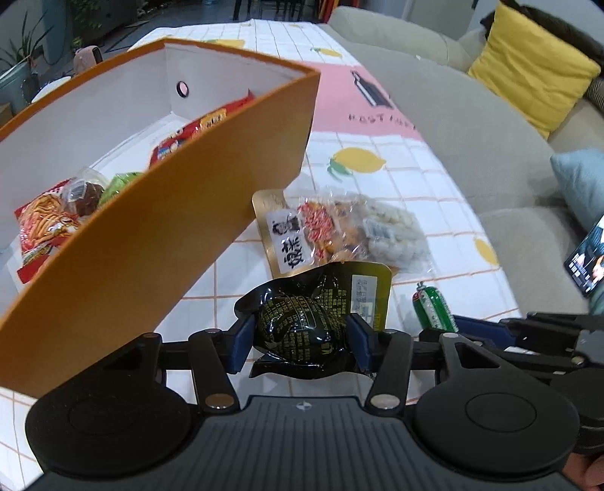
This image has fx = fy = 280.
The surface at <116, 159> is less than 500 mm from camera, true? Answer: Yes
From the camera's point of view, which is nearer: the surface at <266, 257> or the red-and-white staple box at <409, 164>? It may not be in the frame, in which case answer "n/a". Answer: n/a
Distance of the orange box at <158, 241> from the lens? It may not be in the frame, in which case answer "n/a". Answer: The orange box at <158, 241> has a depth from the camera of 140 mm.
